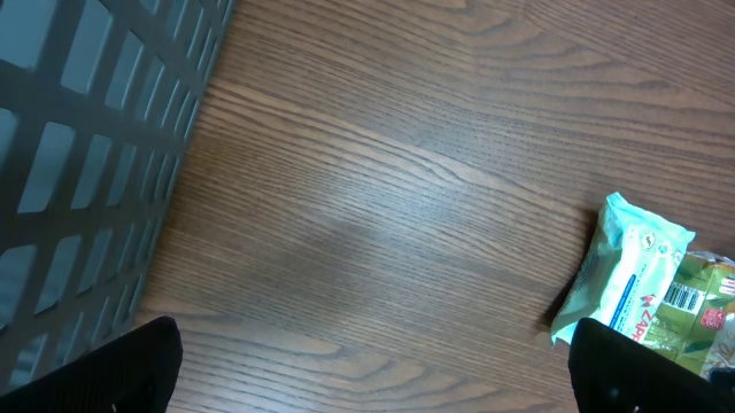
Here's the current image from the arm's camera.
Estimate the straight-line distance from the gripper tips to the packet @ <636, 251>. (in mm) Tell me briefly.
Something like 267 millimetres.

